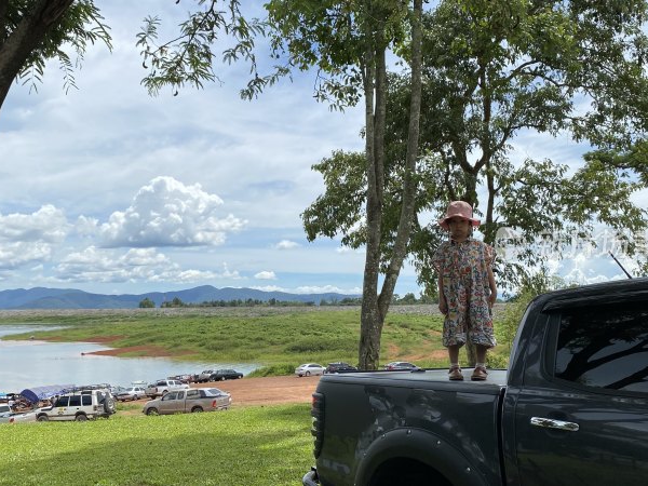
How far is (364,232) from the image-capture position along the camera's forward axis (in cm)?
1939

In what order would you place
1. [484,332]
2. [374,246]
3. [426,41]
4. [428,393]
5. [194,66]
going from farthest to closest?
[426,41] > [374,246] > [194,66] > [484,332] > [428,393]

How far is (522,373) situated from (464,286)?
164 centimetres

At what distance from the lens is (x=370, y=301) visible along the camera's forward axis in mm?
12755

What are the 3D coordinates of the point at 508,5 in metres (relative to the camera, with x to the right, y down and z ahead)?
(2.15, -2.77, 7.78)

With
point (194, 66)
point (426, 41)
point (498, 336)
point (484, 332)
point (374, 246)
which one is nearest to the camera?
point (484, 332)

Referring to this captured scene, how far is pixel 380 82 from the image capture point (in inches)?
513

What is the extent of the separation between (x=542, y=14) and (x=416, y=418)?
10809 mm

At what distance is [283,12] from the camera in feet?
22.8

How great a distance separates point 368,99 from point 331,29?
167 inches

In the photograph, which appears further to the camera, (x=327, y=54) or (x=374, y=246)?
(x=374, y=246)

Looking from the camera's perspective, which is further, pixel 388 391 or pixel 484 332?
pixel 484 332

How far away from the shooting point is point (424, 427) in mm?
3415

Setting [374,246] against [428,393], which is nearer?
[428,393]

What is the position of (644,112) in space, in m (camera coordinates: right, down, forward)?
(7.92, -3.22, 16.55)

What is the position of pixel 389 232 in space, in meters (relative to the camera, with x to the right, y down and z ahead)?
(1.81, -0.28, 18.34)

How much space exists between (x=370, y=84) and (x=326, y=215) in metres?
6.00

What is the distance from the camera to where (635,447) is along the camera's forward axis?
2576mm

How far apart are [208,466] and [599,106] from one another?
13.0 meters

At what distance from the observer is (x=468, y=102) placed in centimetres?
1721

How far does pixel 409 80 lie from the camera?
17082mm

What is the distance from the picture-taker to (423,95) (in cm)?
1697

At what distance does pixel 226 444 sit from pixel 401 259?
5074 millimetres
